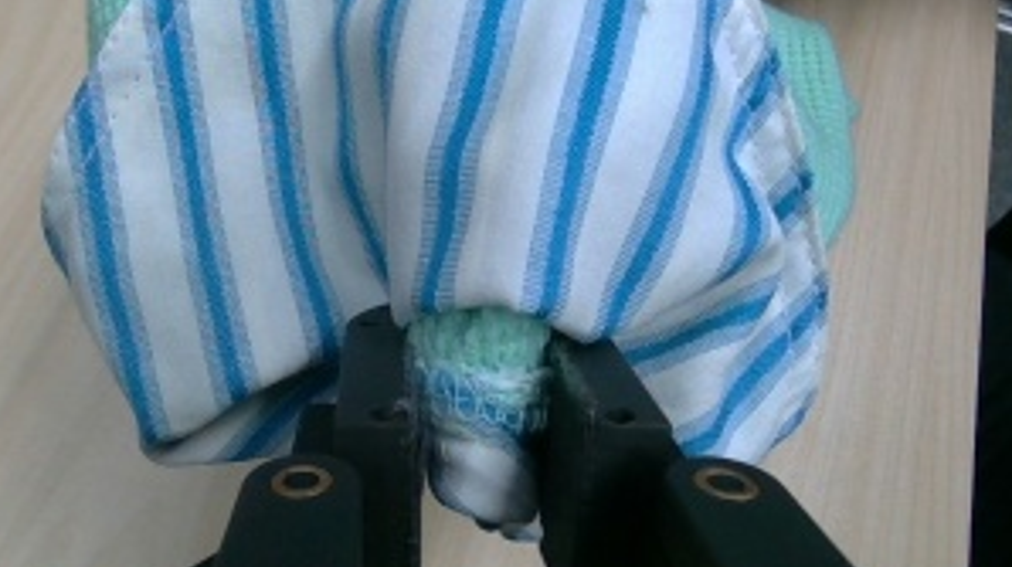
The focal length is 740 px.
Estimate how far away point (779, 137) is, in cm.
9.4
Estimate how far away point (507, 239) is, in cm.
8.6
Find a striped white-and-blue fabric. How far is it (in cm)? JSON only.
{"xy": [449, 130], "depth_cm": 8.6}
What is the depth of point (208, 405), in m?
0.105
